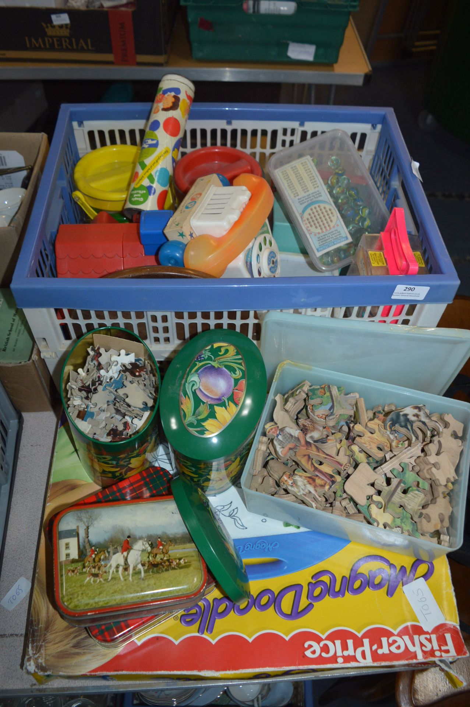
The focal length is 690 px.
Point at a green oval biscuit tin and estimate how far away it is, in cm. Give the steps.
Position in the image: (212, 406)
Edges: (205, 493), (222, 329)
Size in pixels = √((222 − 205)² + (493 − 329)²) = 165 px
True size ≈ 16.4 cm
Depth = focal length × true size ÷ size in pixels = 690 × 16.4 ÷ 165 = 68.6 cm
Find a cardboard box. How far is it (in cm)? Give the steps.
Position in the image: (278, 609)
Edges: (35, 591), (455, 616)
Size in pixels = √((455 − 35)² + (616 − 591)²) = 421 px
True size ≈ 43.1 cm
Depth = focal length × true size ÷ size in pixels = 690 × 43.1 ÷ 421 = 70.6 cm
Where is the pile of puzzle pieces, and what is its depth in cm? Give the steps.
Position in the image: (361, 459)
Edges: (265, 434), (450, 485)
Size in pixels = √((450 − 265)² + (485 − 434)²) = 192 px
True size ≈ 20.4 cm
Depth = focal length × true size ÷ size in pixels = 690 × 20.4 ÷ 192 = 73.3 cm
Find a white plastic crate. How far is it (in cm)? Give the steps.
Position in the image: (194, 323)
Edges: (24, 309), (394, 170)
Size in pixels = √((394 − 24)² + (309 − 170)²) = 395 px
True size ≈ 46.1 cm
Depth = focal length × true size ÷ size in pixels = 690 × 46.1 ÷ 395 = 80.5 cm
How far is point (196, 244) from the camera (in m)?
0.75
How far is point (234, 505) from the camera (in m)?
0.77
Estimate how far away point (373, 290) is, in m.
0.73
